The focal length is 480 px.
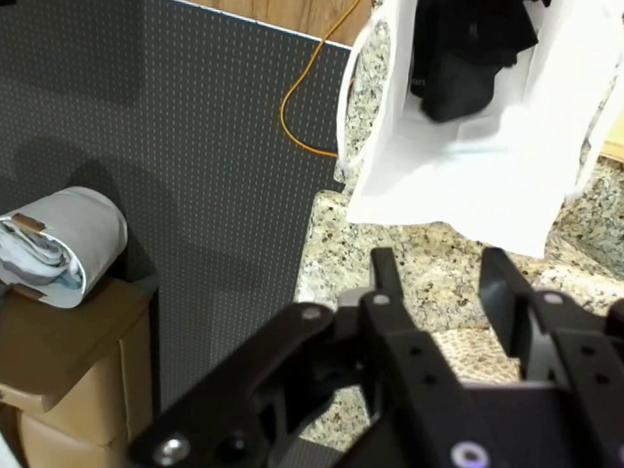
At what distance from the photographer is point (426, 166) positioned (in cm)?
44.6

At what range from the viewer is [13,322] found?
1.83m

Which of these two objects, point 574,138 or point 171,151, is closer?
point 574,138

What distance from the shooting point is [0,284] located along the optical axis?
190.7 cm

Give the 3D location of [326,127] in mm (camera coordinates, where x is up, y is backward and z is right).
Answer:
(360, -1617, 52)

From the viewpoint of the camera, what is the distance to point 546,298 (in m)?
0.12

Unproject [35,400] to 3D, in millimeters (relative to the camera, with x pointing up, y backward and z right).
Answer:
(-544, -1642, -895)

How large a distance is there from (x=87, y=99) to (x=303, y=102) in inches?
31.97

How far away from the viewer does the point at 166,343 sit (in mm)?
2407

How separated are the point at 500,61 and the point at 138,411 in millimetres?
2386

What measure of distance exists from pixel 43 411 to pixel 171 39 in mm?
1305

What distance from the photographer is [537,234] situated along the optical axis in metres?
0.32

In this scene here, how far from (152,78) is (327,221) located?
4.327 ft

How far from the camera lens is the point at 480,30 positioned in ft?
1.55

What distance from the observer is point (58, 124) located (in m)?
1.90

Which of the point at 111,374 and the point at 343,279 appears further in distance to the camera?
the point at 111,374

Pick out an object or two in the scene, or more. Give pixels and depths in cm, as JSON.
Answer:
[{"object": "bagged socks", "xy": [467, 65], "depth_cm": 49.0}]

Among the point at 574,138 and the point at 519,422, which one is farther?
the point at 574,138
